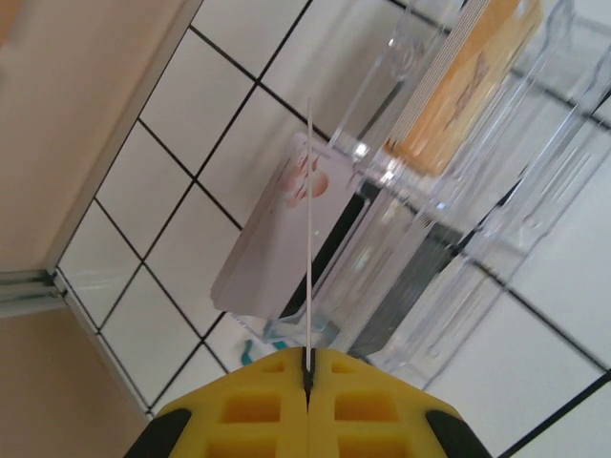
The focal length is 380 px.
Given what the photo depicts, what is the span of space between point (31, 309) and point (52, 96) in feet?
0.828

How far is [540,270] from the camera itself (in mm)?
214

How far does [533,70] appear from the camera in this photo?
217mm

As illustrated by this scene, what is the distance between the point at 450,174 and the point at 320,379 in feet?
0.637

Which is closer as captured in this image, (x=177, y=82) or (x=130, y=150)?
(x=177, y=82)

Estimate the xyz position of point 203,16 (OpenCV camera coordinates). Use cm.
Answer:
(-8.8, -18.9, 33.0)

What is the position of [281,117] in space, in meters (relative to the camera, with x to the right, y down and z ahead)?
(-0.018, -0.088, 0.293)

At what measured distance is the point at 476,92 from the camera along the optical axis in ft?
0.573

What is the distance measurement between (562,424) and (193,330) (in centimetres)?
27.2

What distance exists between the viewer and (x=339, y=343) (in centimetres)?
18.7

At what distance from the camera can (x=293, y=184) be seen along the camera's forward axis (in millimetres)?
164

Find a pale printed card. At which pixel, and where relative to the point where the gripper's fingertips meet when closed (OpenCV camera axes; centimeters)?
[277,243], offset (-1.4, -2.8, 8.7)

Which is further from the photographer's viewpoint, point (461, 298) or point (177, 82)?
point (177, 82)

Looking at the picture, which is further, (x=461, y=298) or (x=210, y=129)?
(x=210, y=129)

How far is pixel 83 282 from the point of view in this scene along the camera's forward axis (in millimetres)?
403

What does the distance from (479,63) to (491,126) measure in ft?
0.241

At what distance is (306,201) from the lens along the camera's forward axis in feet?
0.563

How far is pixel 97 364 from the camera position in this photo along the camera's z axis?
16.04 inches
